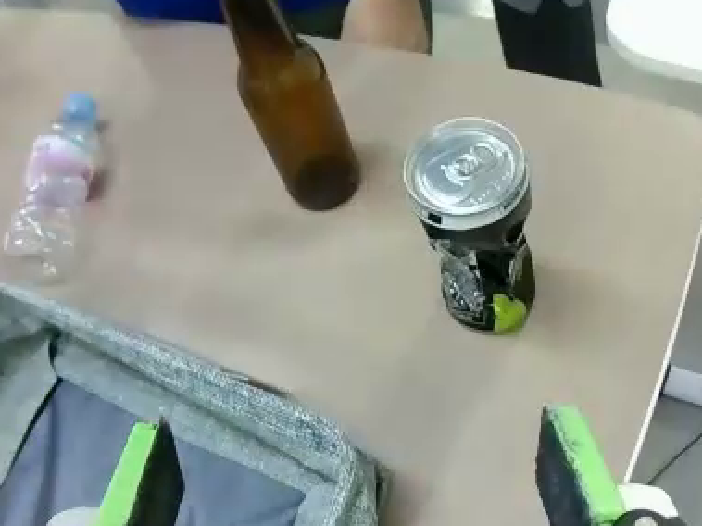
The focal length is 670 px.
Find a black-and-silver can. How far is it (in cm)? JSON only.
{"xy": [467, 175], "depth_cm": 28.8}
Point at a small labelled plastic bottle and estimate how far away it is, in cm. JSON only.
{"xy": [67, 154], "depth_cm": 49.6}
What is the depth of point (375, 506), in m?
0.299
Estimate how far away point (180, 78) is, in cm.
58.3
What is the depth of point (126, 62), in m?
0.620
